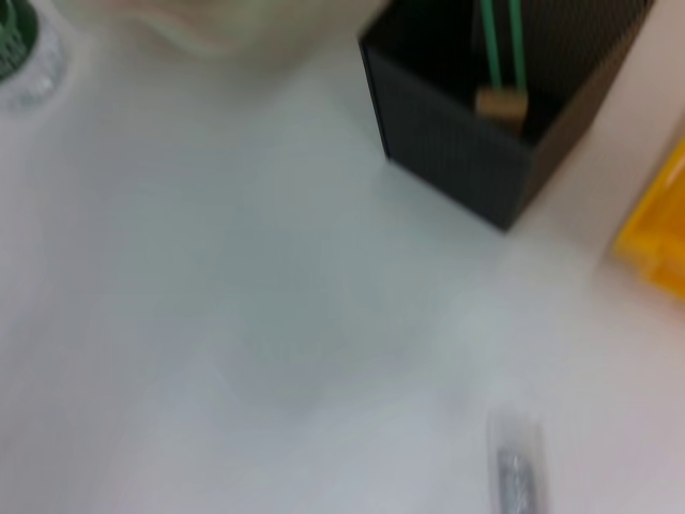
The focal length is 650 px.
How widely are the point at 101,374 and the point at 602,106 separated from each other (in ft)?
0.90

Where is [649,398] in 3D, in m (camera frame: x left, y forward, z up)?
(-0.126, 0.275, -0.059)

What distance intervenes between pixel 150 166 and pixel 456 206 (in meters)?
0.16

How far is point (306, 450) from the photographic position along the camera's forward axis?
0.955 feet

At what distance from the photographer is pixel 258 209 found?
1.072ft

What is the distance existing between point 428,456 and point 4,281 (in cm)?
23.2

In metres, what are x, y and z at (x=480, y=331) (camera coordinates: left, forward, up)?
(-0.059, 0.293, -0.033)

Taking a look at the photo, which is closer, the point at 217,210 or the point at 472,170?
the point at 472,170

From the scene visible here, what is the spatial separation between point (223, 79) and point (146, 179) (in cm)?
6.8

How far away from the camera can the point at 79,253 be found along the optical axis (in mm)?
336

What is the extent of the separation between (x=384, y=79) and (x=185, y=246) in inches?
5.65

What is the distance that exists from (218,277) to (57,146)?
0.12m

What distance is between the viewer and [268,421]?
29.7cm

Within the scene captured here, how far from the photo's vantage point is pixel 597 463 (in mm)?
271

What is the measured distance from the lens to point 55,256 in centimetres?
33.8

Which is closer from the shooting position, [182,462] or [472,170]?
[472,170]

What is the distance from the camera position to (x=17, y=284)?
33.7 cm

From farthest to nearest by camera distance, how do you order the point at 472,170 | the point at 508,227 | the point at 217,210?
the point at 217,210, the point at 508,227, the point at 472,170

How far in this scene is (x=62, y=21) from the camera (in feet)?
1.24

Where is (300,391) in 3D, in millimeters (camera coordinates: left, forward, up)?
(23, 298, -61)

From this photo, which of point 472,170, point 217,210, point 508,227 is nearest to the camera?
point 472,170

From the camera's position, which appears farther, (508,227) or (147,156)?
(147,156)

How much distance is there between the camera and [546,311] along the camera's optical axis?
0.953 feet
